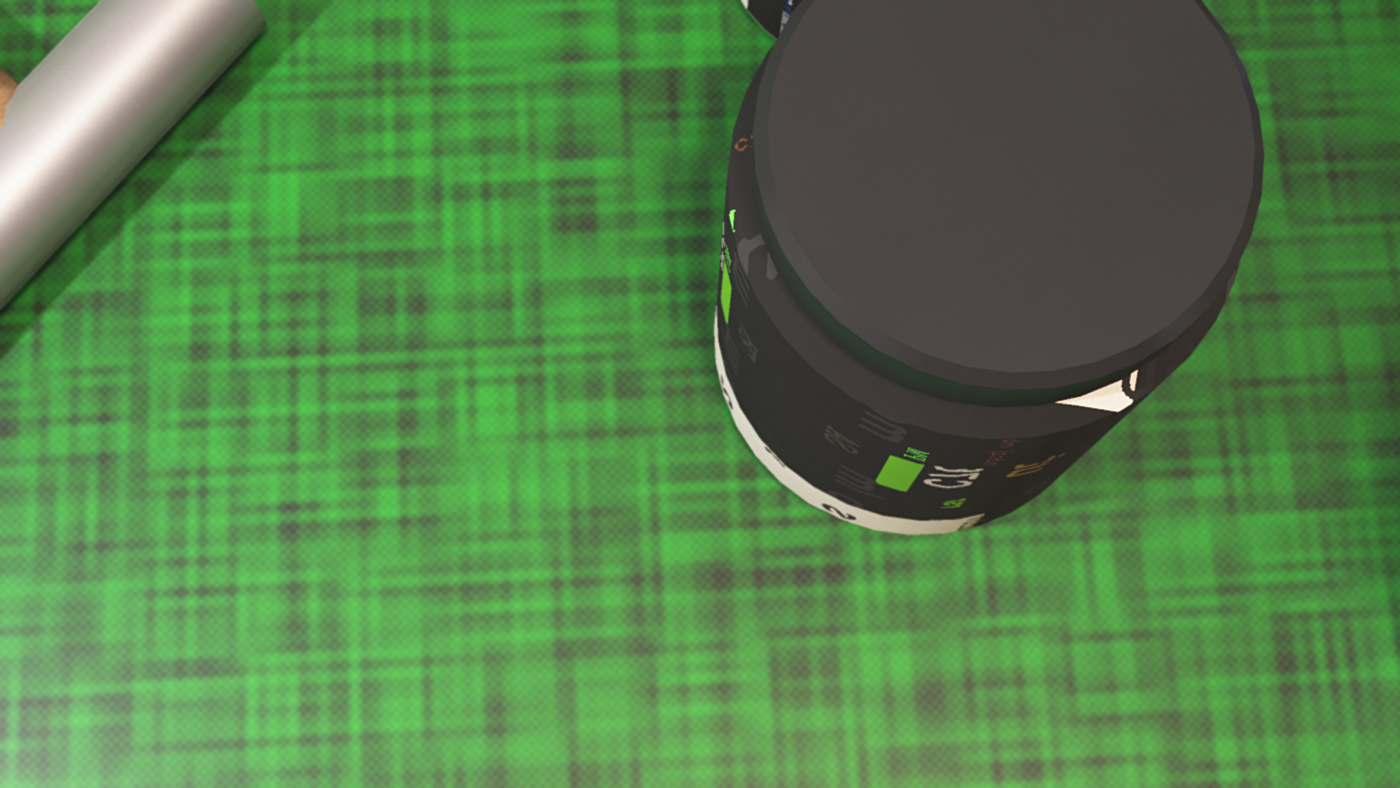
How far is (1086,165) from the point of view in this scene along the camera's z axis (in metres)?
0.260

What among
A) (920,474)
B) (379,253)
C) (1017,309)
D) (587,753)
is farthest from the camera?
(379,253)

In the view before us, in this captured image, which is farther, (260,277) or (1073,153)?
(260,277)

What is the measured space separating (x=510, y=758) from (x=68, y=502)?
0.339 ft

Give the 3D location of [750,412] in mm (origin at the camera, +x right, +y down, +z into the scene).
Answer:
(9, 3, 338)

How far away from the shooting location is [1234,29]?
1.283 ft

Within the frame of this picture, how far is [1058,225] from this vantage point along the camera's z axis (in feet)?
0.845

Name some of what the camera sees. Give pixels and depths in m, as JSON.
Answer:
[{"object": "jar", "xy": [974, 241], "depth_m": 0.257}]

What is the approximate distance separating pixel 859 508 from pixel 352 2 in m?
0.157

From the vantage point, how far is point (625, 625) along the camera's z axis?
359 millimetres

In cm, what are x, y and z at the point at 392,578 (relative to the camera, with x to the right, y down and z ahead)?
(-6.1, 3.7, 36.0)

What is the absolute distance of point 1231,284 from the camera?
10.89 inches

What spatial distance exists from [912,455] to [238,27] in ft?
0.570

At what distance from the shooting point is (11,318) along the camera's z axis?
372mm

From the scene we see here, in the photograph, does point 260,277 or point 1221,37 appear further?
point 260,277

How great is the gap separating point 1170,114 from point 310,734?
20.2cm

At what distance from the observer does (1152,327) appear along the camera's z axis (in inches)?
10.01

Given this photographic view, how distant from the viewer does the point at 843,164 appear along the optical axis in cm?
25.9
